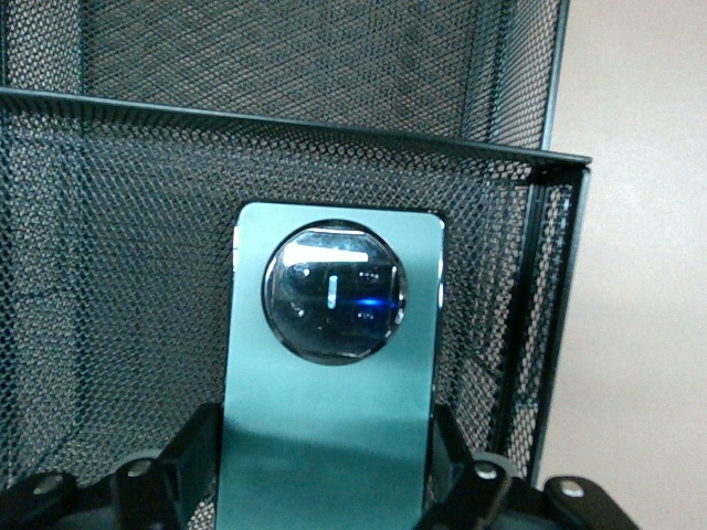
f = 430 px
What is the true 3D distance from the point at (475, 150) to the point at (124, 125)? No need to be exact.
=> around 11 centimeters
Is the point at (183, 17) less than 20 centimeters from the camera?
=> no
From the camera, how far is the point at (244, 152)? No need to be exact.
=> around 16 centimeters
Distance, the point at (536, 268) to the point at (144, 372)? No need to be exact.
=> around 25 centimeters
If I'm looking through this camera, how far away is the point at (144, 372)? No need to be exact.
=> around 28 centimeters
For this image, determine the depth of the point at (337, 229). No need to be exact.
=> around 14 centimeters
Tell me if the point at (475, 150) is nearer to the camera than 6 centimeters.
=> no
